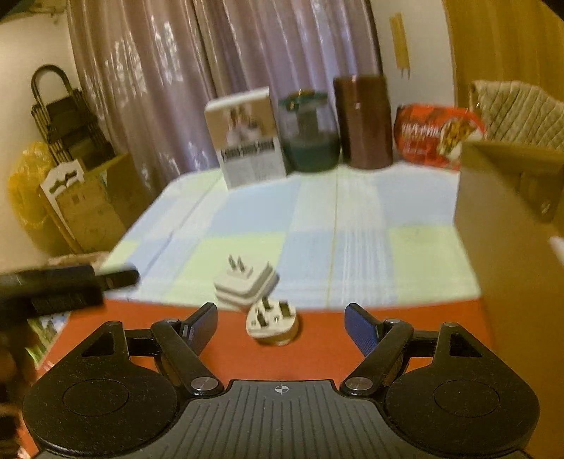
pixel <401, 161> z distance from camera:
20.0 in
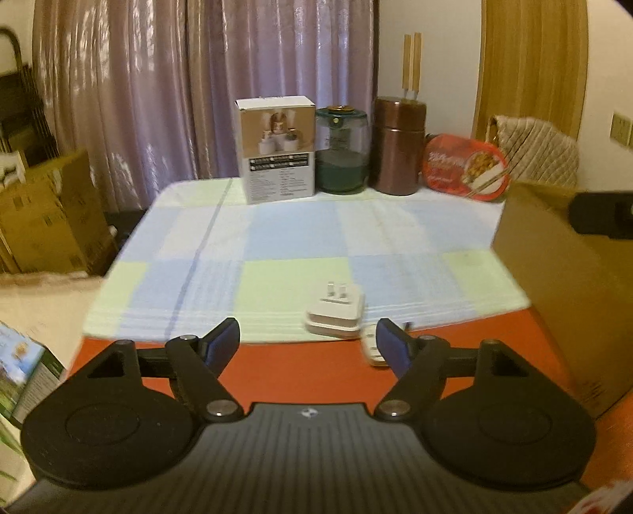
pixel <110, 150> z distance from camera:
48.9 in
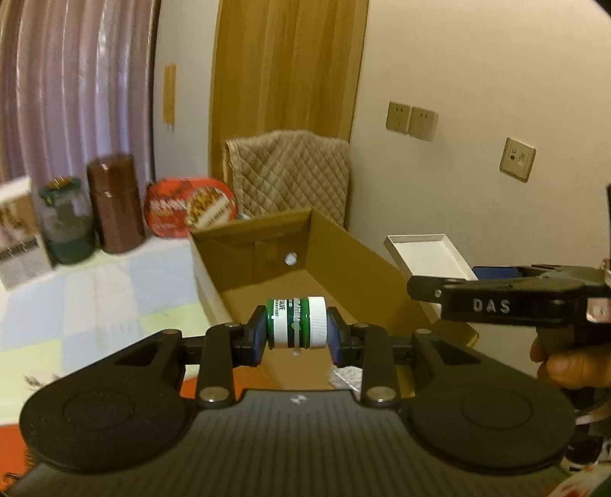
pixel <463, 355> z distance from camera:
3.0 in
